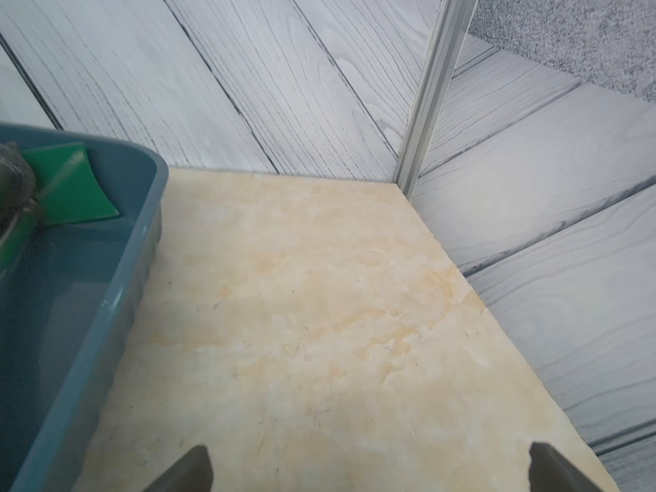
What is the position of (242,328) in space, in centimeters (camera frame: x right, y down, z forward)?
(-6.3, 6.0, 25.7)

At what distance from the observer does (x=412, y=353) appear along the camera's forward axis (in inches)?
10.18

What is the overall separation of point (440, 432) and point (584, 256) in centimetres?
21.4

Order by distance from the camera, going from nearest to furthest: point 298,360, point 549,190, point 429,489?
1. point 429,489
2. point 298,360
3. point 549,190

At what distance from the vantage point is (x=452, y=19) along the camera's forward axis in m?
0.409

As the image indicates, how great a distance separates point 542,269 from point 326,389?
257mm

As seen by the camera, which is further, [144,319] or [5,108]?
[5,108]

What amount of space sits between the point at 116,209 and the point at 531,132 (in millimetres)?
422

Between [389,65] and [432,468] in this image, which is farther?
[389,65]

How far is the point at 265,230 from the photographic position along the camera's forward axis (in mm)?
353

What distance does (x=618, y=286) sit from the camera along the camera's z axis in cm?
25.0

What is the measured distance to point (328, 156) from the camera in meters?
0.500

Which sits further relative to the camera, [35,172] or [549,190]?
[549,190]

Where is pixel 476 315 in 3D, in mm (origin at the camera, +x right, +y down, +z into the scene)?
(151, 66, 302)

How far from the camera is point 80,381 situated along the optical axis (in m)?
0.141

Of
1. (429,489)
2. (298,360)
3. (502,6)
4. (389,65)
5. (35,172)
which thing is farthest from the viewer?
(389,65)

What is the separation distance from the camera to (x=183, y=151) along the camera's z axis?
1.484 feet

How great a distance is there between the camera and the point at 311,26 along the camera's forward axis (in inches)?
16.15

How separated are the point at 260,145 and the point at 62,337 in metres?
0.312

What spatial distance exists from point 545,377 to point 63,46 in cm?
58.7

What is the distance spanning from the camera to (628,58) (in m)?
0.257

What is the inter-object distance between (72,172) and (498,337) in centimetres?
38.9

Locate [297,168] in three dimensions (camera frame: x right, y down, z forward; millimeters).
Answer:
(-41, -107, 499)
